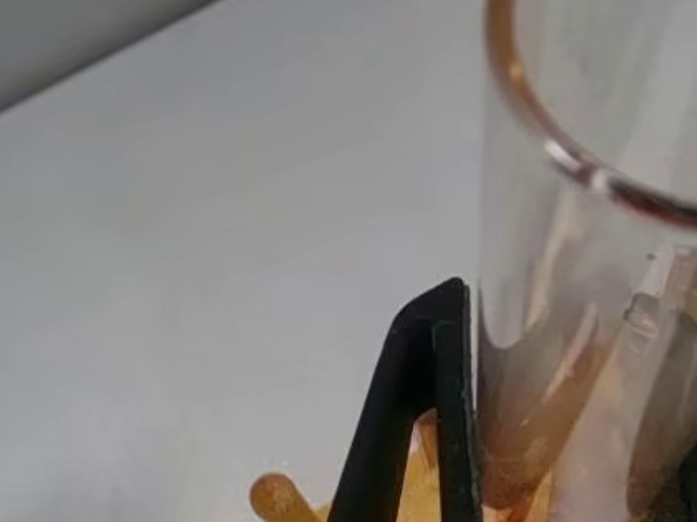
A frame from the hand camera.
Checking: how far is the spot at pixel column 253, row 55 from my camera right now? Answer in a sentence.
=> The camera's distance to the spot at pixel column 253, row 55 comes out to 31.9 cm.
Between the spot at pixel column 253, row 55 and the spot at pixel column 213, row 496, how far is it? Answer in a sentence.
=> Taking depth into account, the spot at pixel column 213, row 496 and the spot at pixel column 253, row 55 are 13.0 cm apart.
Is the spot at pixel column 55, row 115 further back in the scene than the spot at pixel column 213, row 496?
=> yes
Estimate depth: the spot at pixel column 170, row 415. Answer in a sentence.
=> The z-distance from the camera to the spot at pixel column 170, row 415 is 27.2 cm.
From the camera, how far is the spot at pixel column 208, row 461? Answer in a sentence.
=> The depth of the spot at pixel column 208, row 461 is 26.4 cm.
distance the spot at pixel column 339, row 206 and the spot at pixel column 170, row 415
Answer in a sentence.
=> The real-world distance between the spot at pixel column 339, row 206 and the spot at pixel column 170, row 415 is approximately 7.1 cm.
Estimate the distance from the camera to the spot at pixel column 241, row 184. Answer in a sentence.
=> The z-distance from the camera to the spot at pixel column 241, row 184 is 30.0 cm.
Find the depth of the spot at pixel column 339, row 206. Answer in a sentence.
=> In camera coordinates, the spot at pixel column 339, row 206 has a depth of 29.1 cm.
